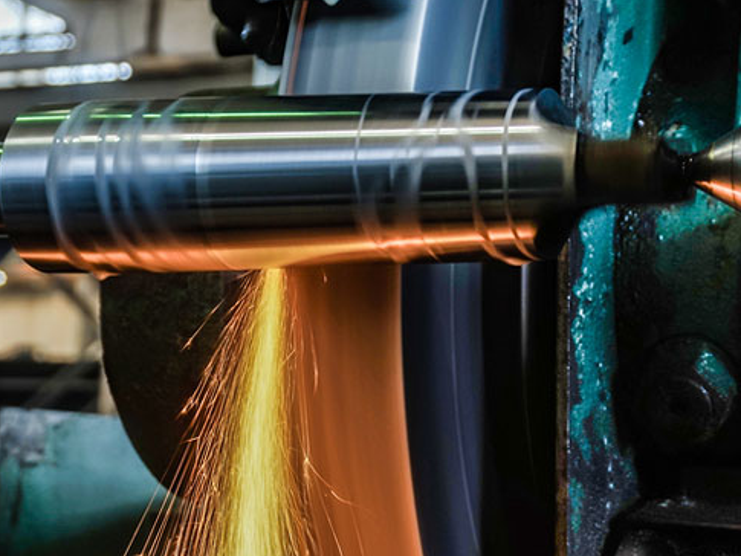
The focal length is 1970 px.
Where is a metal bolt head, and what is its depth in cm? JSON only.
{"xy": [683, 394], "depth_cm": 99.7}
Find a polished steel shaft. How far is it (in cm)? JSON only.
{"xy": [228, 184], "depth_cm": 97.9}
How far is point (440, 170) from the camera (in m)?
0.943
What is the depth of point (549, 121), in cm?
93.9
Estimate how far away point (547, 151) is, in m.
0.931
